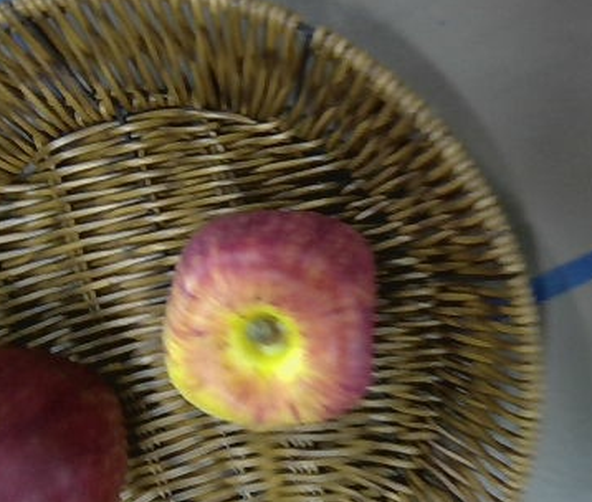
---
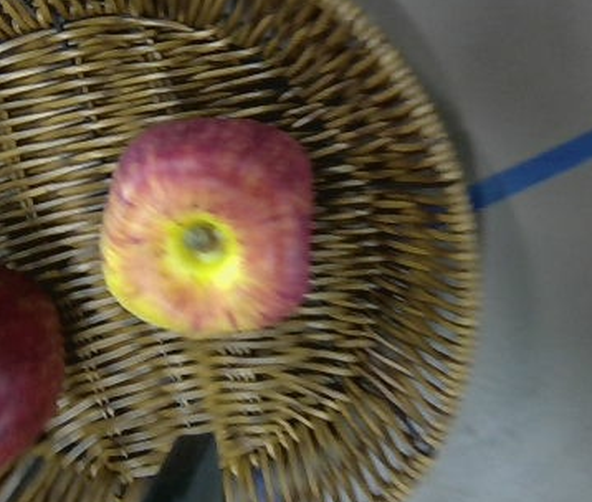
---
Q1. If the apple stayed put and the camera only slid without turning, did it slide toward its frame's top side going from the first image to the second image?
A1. no

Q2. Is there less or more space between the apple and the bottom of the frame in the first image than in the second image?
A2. less

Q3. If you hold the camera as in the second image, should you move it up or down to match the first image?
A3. up

